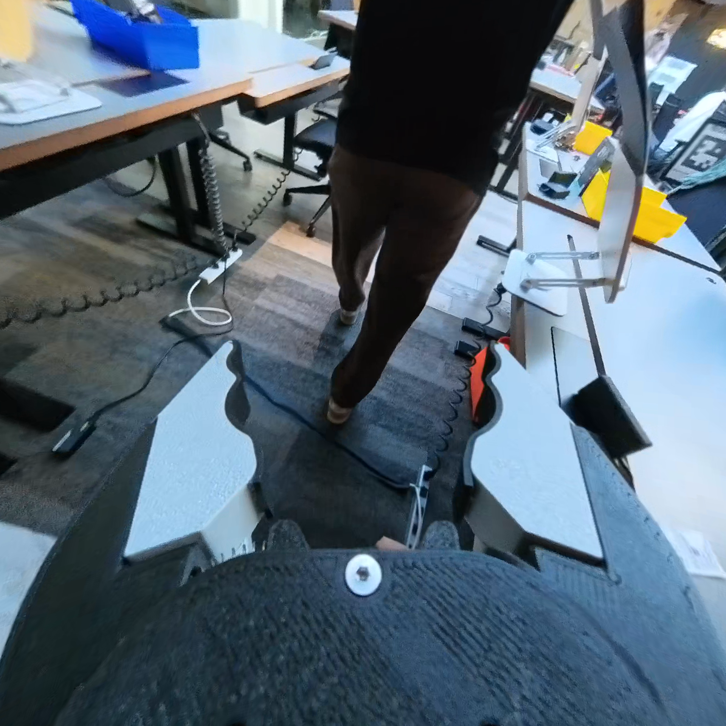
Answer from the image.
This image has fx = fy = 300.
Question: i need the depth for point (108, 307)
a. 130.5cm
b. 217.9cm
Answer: a

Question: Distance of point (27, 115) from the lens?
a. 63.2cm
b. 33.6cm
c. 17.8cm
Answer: a

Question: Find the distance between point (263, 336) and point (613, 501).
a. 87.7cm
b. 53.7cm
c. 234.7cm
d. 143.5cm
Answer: d

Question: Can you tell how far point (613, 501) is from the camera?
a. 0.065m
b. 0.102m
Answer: a

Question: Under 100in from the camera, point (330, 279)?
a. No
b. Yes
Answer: b

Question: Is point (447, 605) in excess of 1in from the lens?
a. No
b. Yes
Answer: b

